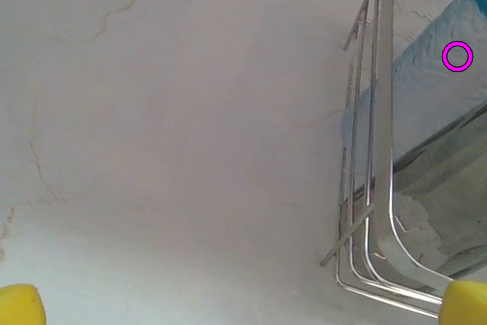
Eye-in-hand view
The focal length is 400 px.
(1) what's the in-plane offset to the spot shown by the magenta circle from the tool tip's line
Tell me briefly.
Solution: Roughly 12.1 centimeters right and 2.7 centimeters up.
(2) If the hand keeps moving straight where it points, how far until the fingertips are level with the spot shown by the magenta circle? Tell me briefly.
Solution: Roughly 15.3 centimeters ahead of the tips.
